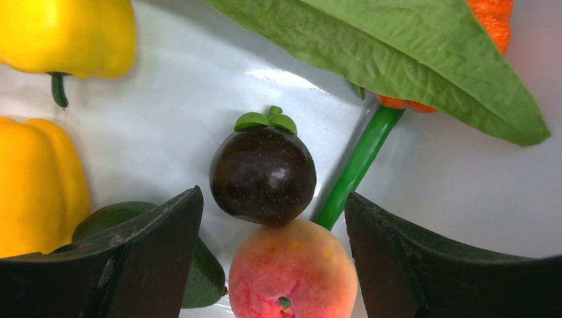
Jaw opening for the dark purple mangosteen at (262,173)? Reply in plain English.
The dark purple mangosteen at (262,173) is approximately 60 millimetres in width.
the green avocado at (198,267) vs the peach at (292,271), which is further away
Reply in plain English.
Measured from the camera, the farther of the green avocado at (198,267) and the peach at (292,271) is the green avocado.
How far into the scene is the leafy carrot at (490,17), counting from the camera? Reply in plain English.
Measured from the camera, the leafy carrot at (490,17) is 131 millimetres away.
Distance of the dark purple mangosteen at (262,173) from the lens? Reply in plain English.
The depth of the dark purple mangosteen at (262,173) is 152 millimetres.
